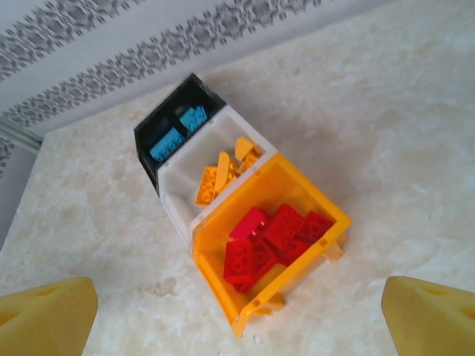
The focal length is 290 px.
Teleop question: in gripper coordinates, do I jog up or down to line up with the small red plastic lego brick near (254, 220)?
down

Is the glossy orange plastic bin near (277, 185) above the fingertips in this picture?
yes

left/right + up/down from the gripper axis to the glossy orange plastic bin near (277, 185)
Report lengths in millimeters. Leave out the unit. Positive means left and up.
-50, -89

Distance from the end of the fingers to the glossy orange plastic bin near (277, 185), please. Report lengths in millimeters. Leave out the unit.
274

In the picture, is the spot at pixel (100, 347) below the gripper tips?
yes

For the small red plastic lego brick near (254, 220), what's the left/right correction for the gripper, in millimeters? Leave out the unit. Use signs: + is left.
-21

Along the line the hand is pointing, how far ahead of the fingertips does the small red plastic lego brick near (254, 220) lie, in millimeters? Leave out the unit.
225

